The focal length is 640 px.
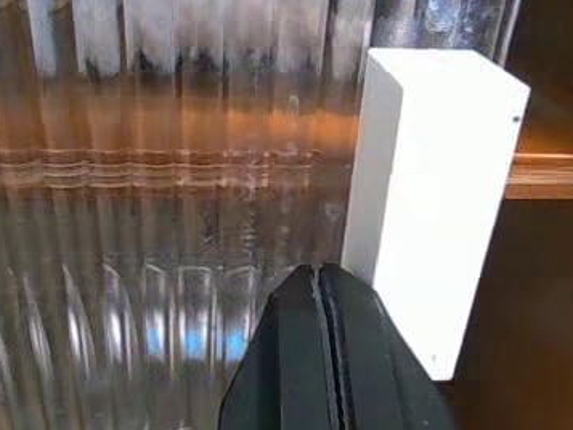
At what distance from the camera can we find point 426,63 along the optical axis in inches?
3.73

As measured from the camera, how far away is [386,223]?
92 millimetres

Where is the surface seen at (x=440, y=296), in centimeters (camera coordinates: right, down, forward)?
(2.4, 1.3, 10.1)

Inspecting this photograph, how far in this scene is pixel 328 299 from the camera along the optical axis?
8.7cm

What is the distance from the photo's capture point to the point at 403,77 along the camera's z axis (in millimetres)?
88

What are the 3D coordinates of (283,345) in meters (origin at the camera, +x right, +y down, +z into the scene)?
(0.000, 0.016, 0.078)

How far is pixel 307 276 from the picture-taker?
9.4 cm

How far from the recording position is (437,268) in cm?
9.8

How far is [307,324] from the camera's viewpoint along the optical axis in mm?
82

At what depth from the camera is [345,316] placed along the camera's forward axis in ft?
0.274

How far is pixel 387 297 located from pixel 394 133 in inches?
1.04

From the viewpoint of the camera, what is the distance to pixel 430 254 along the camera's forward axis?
97 mm

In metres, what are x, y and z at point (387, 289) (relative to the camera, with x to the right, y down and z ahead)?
(0.016, 0.012, 0.098)
